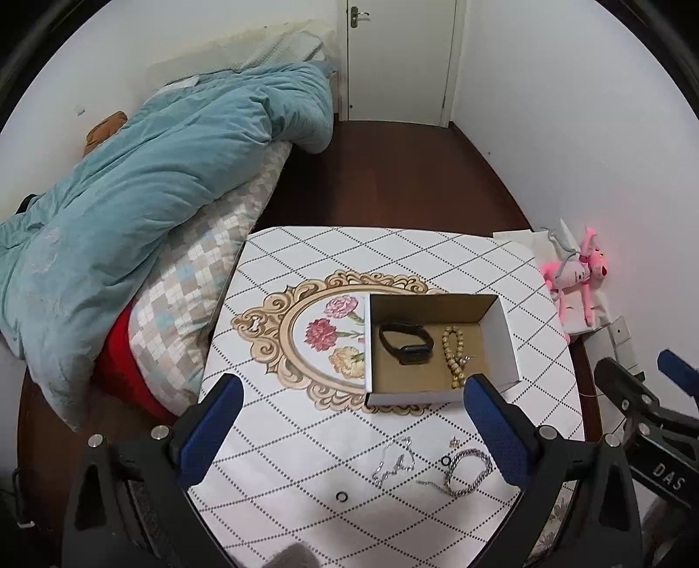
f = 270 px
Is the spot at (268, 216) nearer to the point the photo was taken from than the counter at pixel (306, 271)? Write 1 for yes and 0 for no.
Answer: 0
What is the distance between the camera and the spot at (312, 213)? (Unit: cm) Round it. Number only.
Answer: 116
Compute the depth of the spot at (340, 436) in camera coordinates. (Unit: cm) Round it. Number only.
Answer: 29
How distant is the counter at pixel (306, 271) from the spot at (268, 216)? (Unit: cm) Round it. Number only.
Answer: 87
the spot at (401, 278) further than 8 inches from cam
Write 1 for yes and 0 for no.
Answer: 1
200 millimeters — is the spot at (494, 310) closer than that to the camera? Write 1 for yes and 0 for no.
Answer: 0
